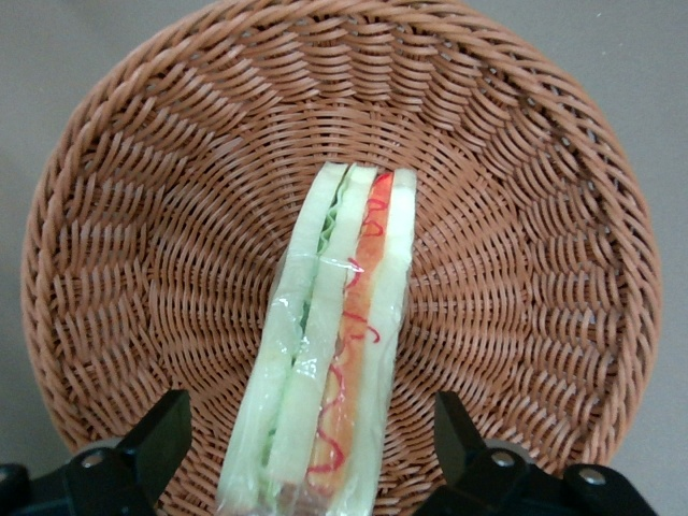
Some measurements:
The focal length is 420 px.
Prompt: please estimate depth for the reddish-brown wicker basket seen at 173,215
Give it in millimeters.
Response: 229

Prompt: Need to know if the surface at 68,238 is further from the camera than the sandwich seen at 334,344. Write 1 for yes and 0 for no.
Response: 1

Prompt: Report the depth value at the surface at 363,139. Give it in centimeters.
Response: 21.4

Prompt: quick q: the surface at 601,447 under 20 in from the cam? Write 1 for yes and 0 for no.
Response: 1

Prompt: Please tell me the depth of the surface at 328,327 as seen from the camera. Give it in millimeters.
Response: 146

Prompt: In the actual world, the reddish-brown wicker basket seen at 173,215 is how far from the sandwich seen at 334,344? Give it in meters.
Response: 0.137

